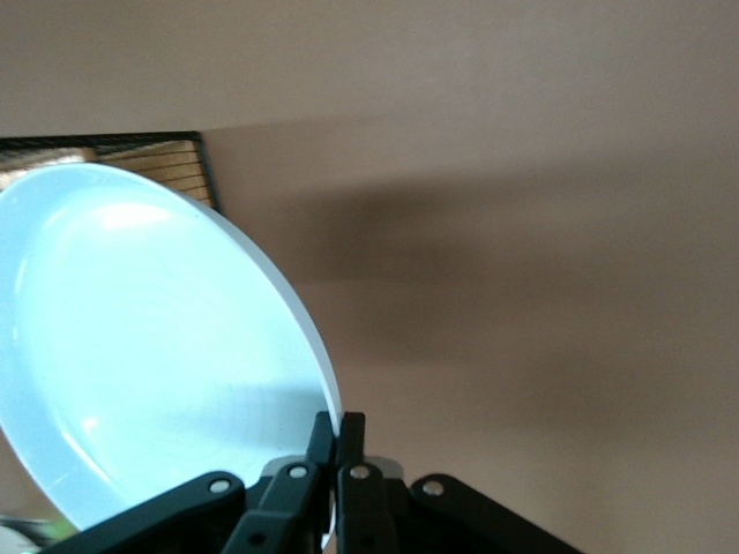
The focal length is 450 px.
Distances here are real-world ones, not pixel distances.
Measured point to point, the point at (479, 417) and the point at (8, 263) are 47.5 cm apart.
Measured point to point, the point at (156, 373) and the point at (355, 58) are 36.1 cm apart.
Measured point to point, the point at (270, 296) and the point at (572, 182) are 35.8 cm apart.
